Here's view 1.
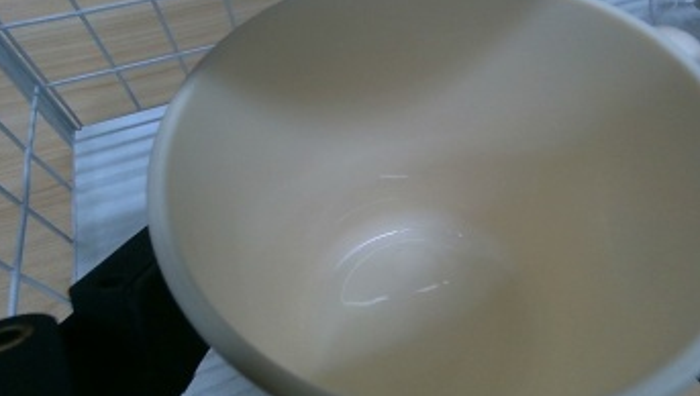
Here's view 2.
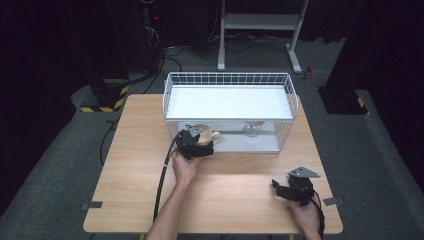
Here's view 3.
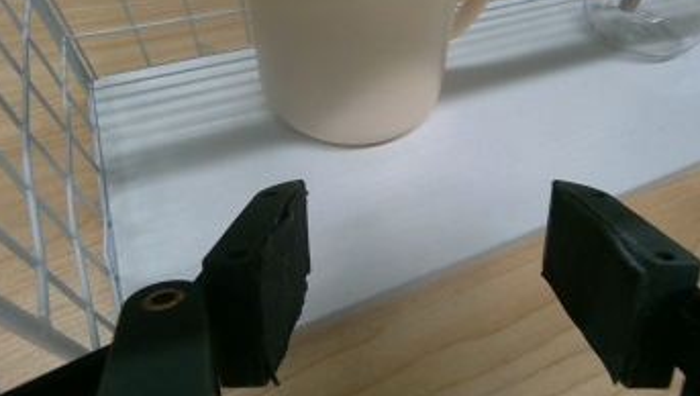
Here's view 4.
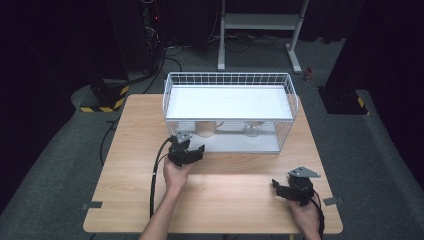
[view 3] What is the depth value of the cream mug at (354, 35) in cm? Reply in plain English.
The cream mug at (354, 35) sits about 15.1 cm away.

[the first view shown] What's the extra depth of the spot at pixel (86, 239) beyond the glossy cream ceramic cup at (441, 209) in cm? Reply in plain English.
The spot at pixel (86, 239) sits 4.2 cm further back.

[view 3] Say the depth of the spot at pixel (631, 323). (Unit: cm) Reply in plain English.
The depth is 6.9 cm.

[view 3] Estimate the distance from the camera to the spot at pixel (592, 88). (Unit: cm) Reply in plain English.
22.5 cm.

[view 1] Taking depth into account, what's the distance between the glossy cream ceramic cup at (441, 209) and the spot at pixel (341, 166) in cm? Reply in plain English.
That's roughly 3.3 cm.

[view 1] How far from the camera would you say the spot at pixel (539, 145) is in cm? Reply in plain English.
Around 9.8 cm.

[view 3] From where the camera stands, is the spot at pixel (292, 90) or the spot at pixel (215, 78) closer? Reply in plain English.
The spot at pixel (292, 90) is nearer the lens.

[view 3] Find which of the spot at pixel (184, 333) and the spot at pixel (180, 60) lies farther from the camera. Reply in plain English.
Looks like the spot at pixel (180, 60).

